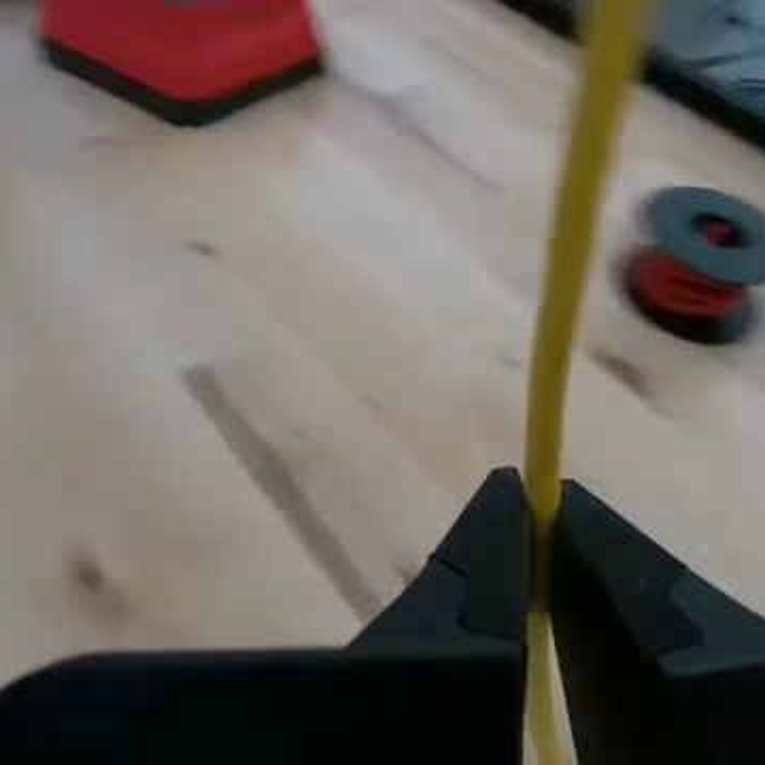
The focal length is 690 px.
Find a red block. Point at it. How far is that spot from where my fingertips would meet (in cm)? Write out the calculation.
Where the fingertips would meet: pixel (540, 505), depth ≈ 10.9 cm
Red block: pixel (194, 56), depth ≈ 32.1 cm
Forward = object depth - fingertip depth = 32.1 - 10.9 = 21.2 cm
Right of the fingertips ≈ -14.1 cm
Down from the fingertips ≈ -17.4 cm
Distance = √(forward² + right² + down²) = √(21.2² + (-14.1)² + (-17.4)²) = 30.8 cm
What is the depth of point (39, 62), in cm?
35.3
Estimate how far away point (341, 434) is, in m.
0.23
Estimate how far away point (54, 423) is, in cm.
21.1
